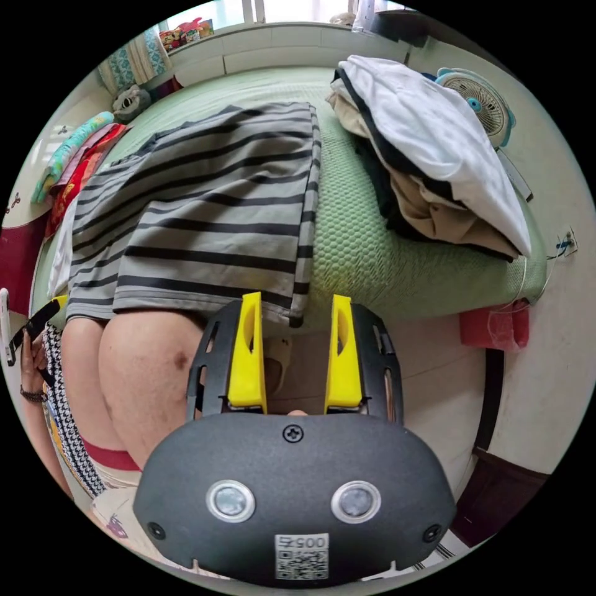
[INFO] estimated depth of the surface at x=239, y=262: 18.5 cm
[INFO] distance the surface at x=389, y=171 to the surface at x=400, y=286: 13.9 cm
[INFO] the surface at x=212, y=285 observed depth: 18.9 cm
